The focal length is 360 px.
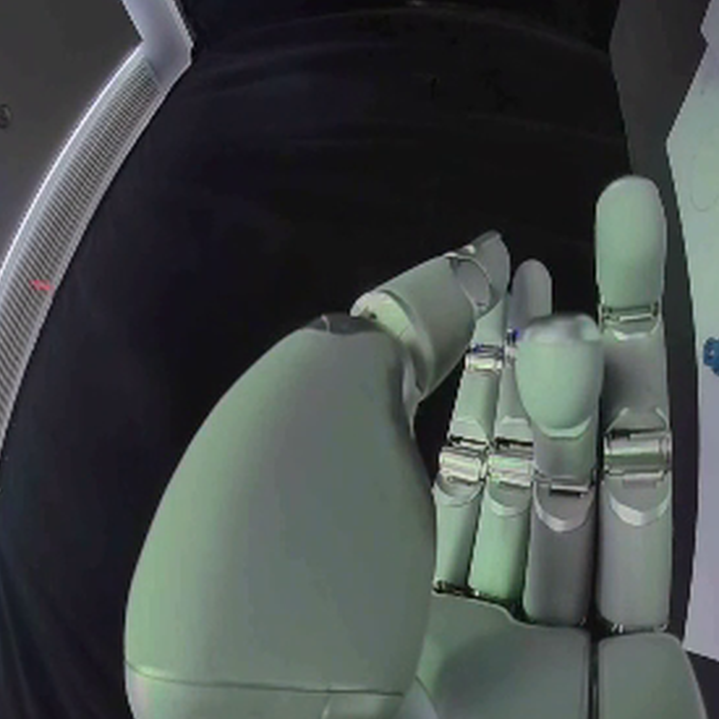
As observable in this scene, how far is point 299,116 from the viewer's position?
892 millimetres

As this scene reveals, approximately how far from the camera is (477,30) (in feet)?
2.79

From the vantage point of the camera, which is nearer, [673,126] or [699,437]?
[699,437]

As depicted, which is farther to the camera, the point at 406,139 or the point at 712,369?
the point at 406,139

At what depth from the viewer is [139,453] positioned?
68.3cm

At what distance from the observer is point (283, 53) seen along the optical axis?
105.8cm

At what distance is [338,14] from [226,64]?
1.498ft

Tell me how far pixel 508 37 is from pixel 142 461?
1.29 m

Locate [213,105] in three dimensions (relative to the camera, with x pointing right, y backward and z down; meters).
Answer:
(-0.520, -1.060, -0.702)

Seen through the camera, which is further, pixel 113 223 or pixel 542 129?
pixel 113 223

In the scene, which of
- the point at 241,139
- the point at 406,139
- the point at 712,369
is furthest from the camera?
the point at 241,139

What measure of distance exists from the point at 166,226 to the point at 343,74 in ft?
2.01

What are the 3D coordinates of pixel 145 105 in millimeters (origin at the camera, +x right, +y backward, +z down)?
(-881, -1157, -819)

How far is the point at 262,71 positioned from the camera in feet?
3.44

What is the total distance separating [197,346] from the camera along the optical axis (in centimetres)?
72.0

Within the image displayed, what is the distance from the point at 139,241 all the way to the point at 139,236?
18mm

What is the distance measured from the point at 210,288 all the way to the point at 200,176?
36.3 cm

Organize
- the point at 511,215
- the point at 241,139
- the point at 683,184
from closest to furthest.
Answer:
the point at 683,184
the point at 511,215
the point at 241,139

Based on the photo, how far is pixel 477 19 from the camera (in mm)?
868

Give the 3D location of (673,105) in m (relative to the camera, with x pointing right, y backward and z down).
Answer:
(0.339, -0.252, -0.237)

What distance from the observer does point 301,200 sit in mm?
771

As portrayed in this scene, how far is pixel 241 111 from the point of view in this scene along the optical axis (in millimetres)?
988

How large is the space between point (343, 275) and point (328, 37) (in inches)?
32.74
